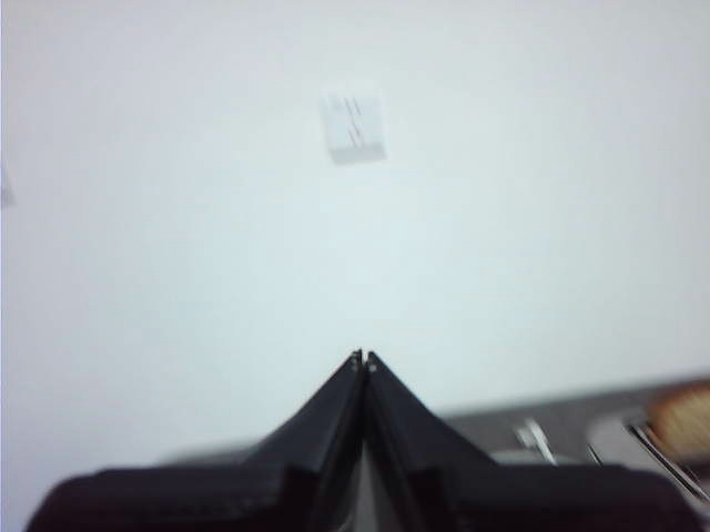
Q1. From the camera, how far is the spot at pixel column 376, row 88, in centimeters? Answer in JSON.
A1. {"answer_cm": 79.4}

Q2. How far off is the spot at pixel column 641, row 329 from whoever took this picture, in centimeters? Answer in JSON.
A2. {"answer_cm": 93.9}

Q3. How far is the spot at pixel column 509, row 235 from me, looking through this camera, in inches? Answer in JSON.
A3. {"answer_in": 34.1}

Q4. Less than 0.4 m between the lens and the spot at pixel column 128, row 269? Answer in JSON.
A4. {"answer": false}

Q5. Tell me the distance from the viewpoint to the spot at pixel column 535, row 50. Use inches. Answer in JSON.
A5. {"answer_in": 31.7}

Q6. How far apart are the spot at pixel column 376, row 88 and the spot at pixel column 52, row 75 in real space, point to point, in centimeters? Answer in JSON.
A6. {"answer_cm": 48.5}

